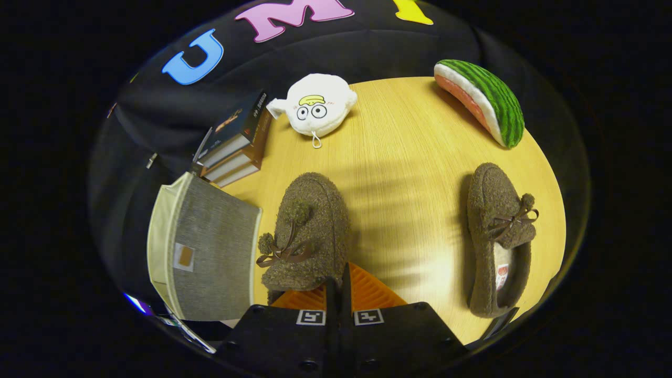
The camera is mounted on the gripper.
Which is nearer to the camera, would you say: the spot at [339, 94] or the spot at [444, 192]?
(A) the spot at [444, 192] (B) the spot at [339, 94]
A
Tell me how far into the scene the books at [234, 141] sits, measured from the camera.
(A) 13 cm (B) 29 cm
B
Quick check: how far is the books at [234, 141] from the spot at [339, 94]?
(A) 14 cm (B) 8 cm (C) 24 cm
C
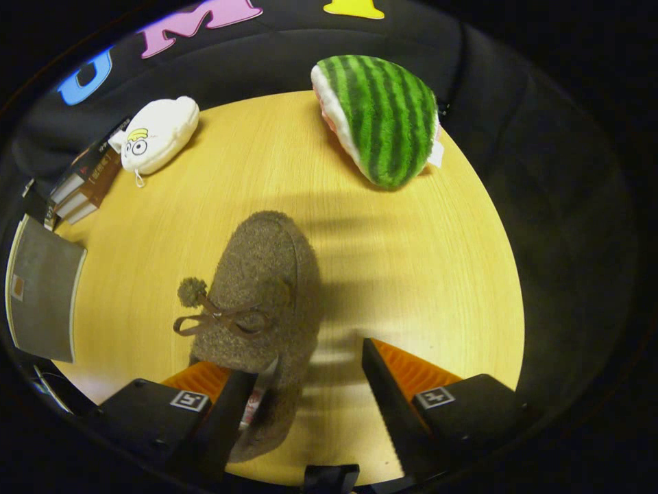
Which is nearer to the camera, would you say: the spot at [322, 250] or the spot at [181, 179]?
(A) the spot at [322, 250] (B) the spot at [181, 179]
A
Tell me how far into the scene the spot at [408, 281] sits, measured from the camera.
(A) 12 cm (B) 7 cm (C) 19 cm
C
Quick check: how far is the spot at [481, 165] from the spot at [327, 186]?
(A) 39 cm (B) 69 cm (C) 124 cm
B
